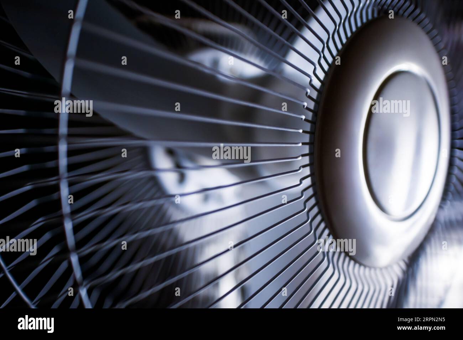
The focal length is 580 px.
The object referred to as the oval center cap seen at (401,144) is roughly 0.07 metres long.
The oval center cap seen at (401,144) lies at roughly 0.26 metres from the camera.
